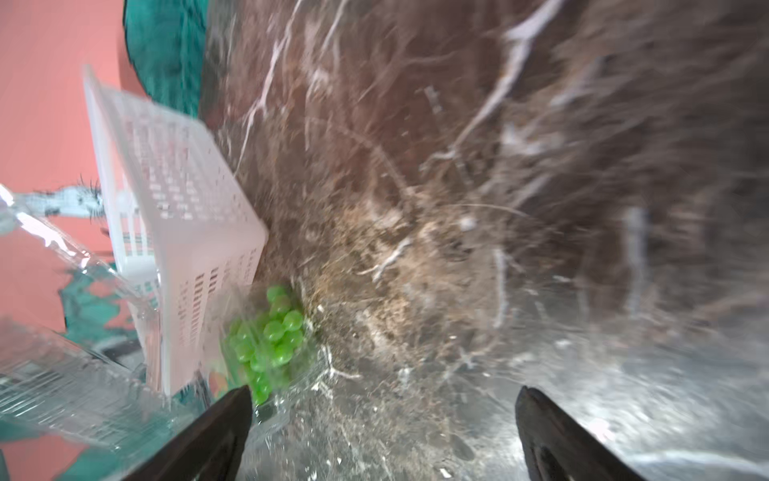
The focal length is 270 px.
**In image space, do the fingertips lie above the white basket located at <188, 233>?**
No

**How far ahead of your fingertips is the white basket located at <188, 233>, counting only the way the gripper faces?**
0.141 m

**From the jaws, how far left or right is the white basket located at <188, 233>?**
Left: 0.161 m

